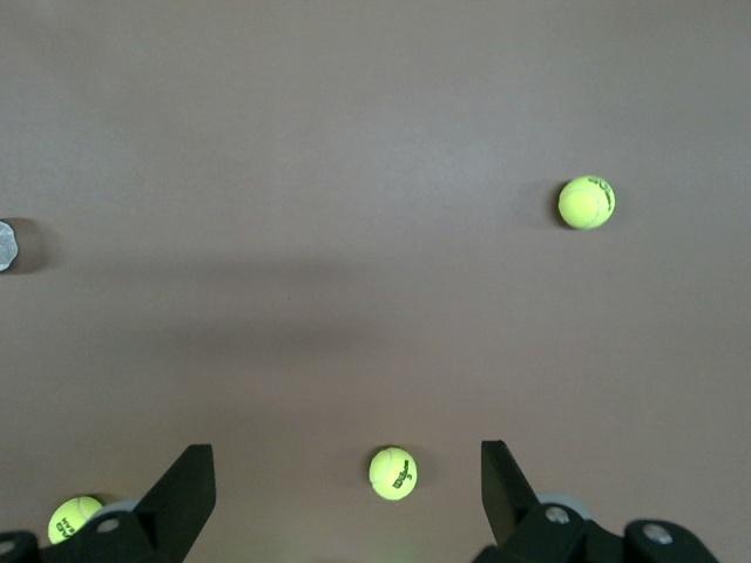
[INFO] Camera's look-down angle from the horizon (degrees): 80
